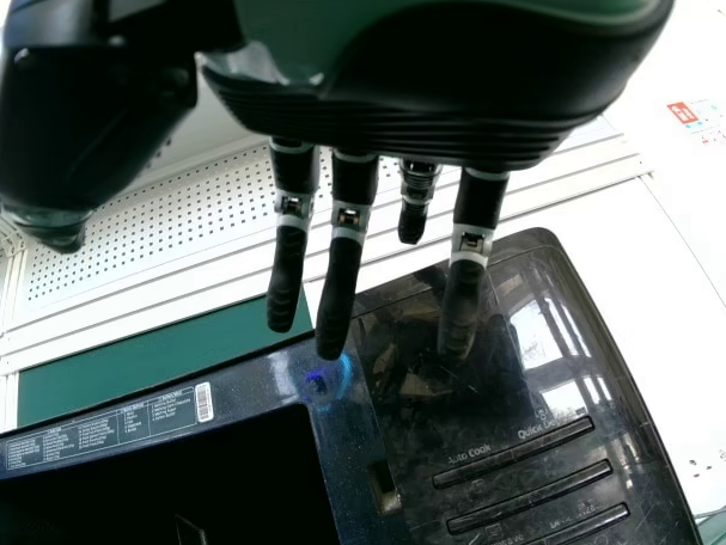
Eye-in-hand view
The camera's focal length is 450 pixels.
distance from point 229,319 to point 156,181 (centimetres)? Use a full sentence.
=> Measured point to point, point 229,319 and point 156,181 are 35.2cm apart.
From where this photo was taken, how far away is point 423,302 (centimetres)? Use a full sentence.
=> The distance between the lens and point 423,302 is 19.3cm.
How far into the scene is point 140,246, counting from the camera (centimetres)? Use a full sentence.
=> From the lens, point 140,246 is about 68.7cm away.
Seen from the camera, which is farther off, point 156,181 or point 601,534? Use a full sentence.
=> Between point 156,181 and point 601,534, the object deeper in the scene is point 156,181.
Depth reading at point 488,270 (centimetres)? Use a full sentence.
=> The camera depth at point 488,270 is 19.1cm.
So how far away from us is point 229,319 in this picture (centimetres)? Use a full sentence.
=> The z-distance from the camera to point 229,319 is 57.5cm.
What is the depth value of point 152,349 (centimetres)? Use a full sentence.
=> From where the picture was taken, point 152,349 is about 57.7cm away.
